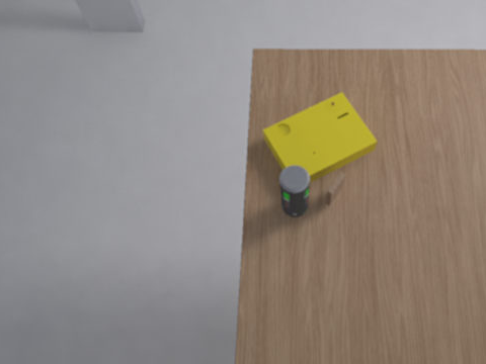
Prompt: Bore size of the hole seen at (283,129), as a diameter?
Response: 0.03 meters

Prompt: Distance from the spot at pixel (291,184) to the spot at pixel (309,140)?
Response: 0.18 meters

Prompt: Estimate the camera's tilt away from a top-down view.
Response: 25°

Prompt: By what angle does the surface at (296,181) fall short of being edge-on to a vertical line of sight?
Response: 90°

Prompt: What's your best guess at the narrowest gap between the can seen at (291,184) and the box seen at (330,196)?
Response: 0.03 meters

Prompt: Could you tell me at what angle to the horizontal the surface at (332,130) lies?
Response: 0°

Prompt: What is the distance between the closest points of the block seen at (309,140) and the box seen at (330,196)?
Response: 0.03 meters

